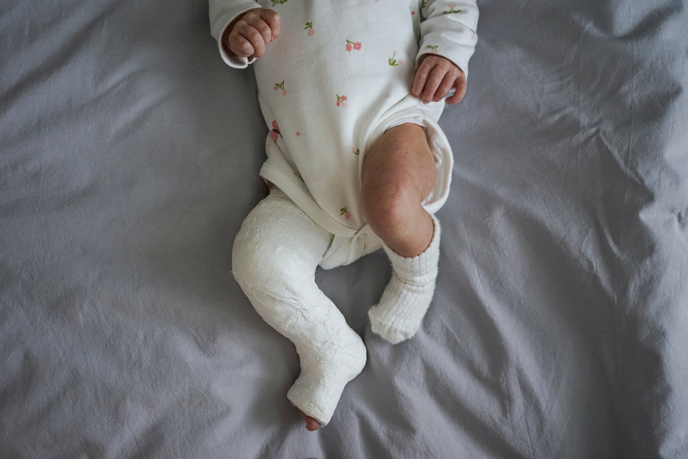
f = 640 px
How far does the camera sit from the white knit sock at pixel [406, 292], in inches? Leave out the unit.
18.6
